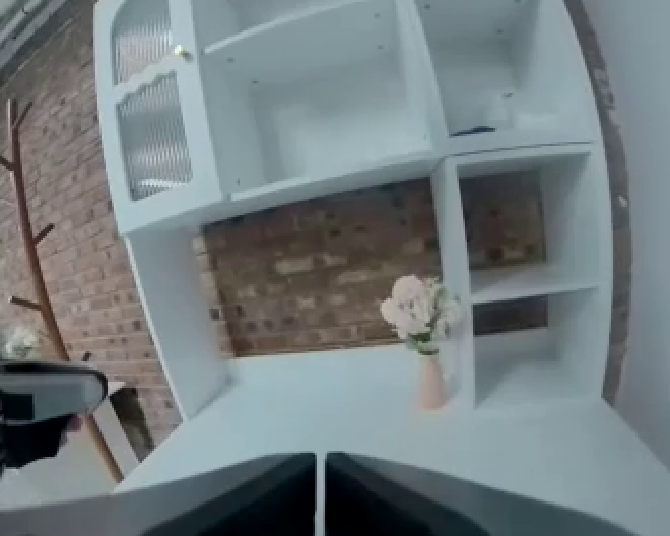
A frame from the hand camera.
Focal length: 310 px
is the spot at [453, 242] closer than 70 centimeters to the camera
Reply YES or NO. YES
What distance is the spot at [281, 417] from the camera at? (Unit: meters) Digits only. 0.678
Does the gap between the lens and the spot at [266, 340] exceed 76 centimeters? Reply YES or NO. YES
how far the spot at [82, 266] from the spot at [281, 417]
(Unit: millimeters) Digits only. 1075
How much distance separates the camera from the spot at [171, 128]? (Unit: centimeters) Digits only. 56.3
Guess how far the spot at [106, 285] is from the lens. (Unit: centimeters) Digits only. 104.3
